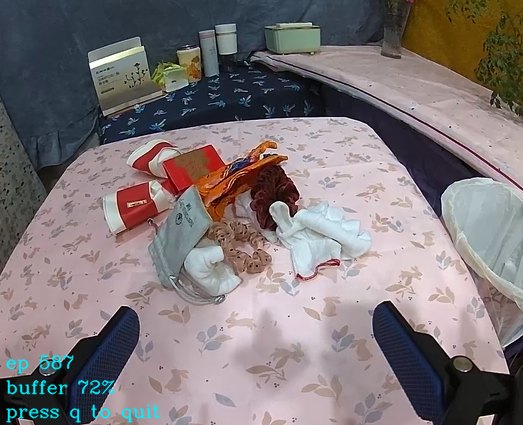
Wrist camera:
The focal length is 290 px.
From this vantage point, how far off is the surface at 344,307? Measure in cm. That's 27.1 cm.
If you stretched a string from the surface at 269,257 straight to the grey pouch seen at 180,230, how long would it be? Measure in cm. Approximately 9.9 cm.
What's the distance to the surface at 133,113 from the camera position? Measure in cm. About 79.0 cm from the camera.
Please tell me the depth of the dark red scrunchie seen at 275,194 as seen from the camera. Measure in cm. Looks like 34.1 cm.
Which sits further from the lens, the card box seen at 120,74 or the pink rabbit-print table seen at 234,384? The card box lies farther out.
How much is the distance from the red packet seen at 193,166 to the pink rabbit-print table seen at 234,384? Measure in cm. My estimate is 30.1 cm.
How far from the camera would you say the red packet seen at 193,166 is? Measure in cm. About 41.0 cm.
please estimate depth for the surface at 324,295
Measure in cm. Somewhere near 28.4 cm.
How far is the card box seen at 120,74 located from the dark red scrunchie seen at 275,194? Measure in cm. Around 86.2 cm, point to point.
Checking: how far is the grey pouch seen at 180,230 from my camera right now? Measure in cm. About 28.5 cm from the camera.
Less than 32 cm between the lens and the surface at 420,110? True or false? false
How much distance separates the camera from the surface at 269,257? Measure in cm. I'd estimate 31.0 cm.
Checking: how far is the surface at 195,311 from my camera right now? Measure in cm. It's about 27.8 cm away.
